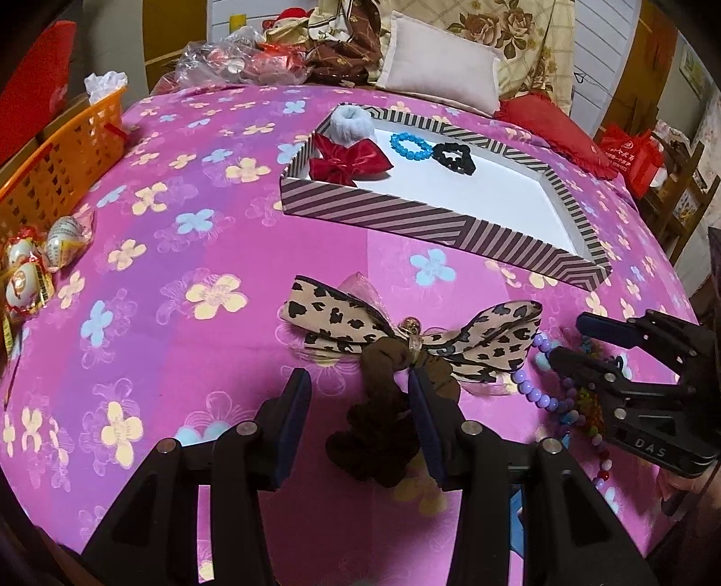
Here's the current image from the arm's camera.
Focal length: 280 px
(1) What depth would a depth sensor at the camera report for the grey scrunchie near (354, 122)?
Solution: approx. 10.0 in
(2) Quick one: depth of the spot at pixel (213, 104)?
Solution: approx. 16.3 in
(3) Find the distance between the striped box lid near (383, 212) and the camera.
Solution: approx. 8.2 in
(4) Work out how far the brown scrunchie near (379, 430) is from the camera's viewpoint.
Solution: approx. 4.7 in
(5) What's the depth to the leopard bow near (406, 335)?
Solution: approx. 5.9 in
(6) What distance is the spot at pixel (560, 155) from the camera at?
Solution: approx. 21.0 in
